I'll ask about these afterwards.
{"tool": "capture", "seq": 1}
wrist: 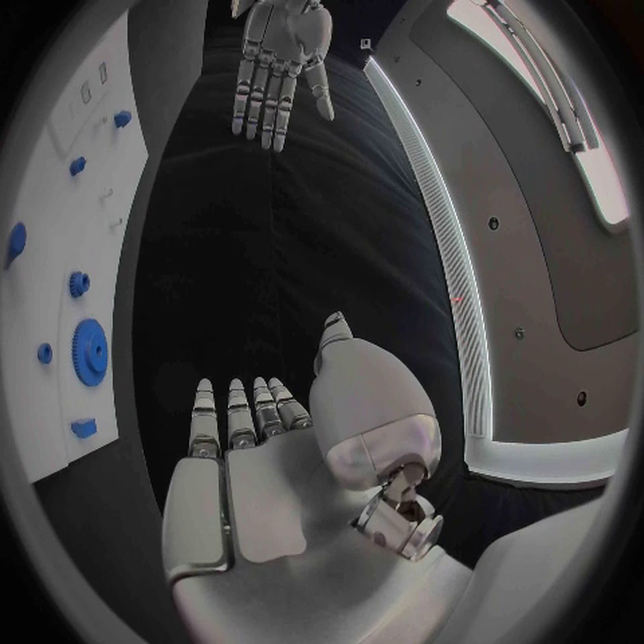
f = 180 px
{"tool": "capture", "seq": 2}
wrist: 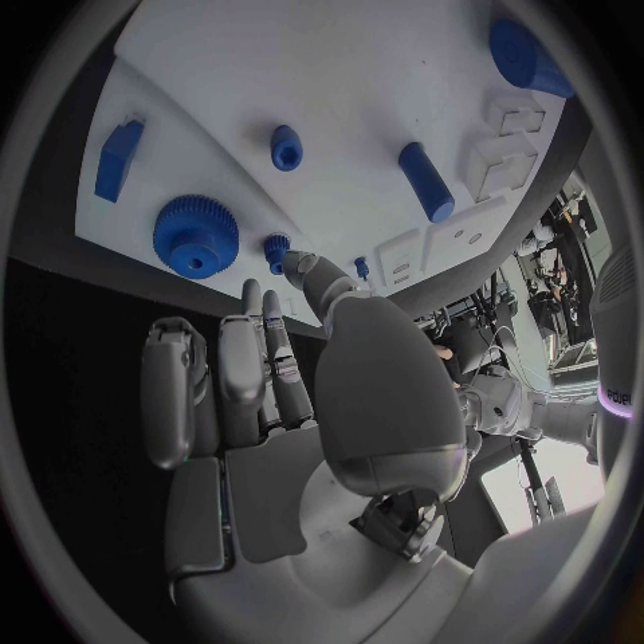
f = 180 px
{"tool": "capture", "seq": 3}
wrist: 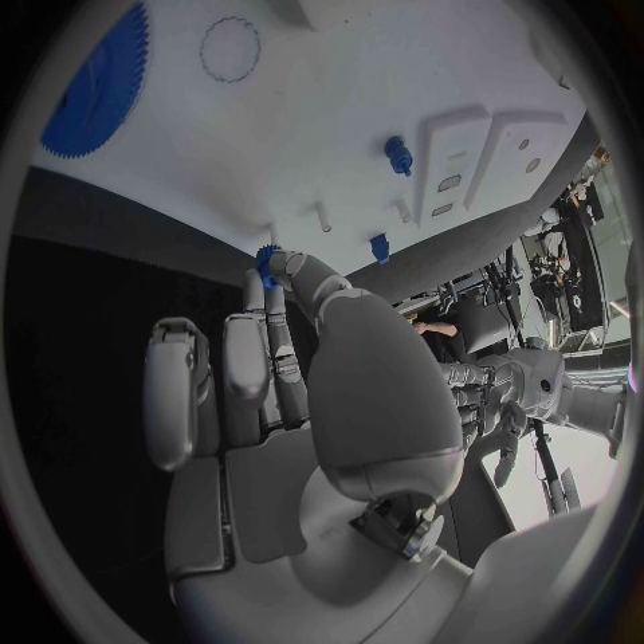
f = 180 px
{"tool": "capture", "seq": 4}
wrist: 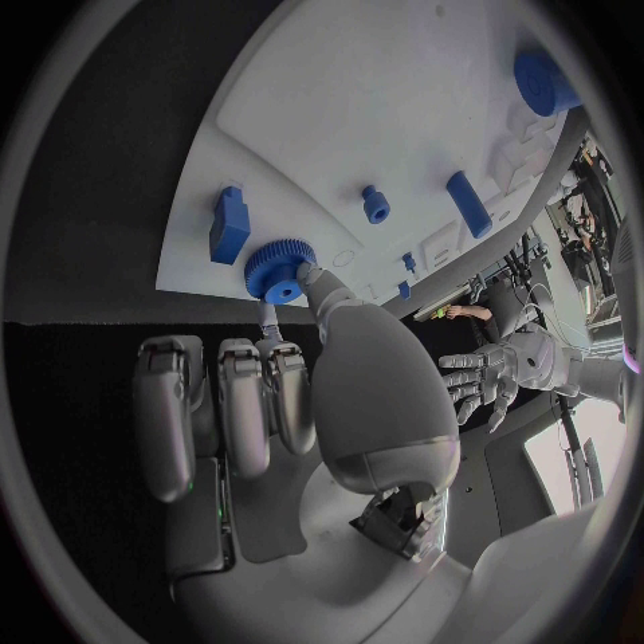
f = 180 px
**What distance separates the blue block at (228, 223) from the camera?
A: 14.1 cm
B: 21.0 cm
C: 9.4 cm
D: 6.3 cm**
D: 6.3 cm

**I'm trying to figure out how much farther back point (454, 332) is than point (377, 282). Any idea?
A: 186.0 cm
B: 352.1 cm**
A: 186.0 cm

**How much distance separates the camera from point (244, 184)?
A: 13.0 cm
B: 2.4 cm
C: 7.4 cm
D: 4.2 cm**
C: 7.4 cm

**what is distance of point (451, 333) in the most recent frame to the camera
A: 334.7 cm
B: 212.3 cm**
B: 212.3 cm

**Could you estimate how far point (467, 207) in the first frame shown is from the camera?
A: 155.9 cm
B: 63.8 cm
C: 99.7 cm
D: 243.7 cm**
C: 99.7 cm

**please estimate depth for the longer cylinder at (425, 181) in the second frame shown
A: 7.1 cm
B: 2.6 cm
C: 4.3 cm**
A: 7.1 cm

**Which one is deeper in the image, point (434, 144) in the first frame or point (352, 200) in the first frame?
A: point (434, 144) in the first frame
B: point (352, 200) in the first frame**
A: point (434, 144) in the first frame

